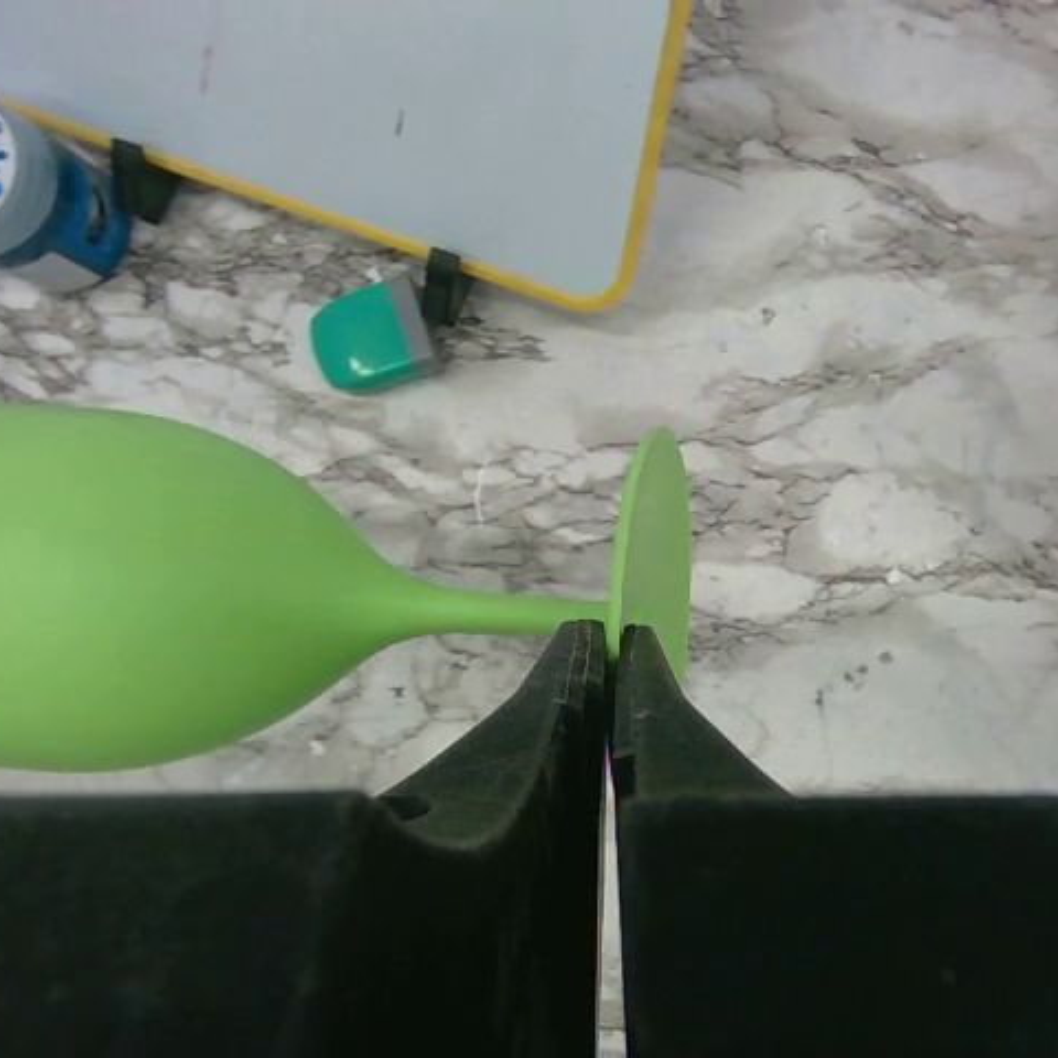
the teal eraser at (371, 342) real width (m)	0.050
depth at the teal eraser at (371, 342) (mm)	383
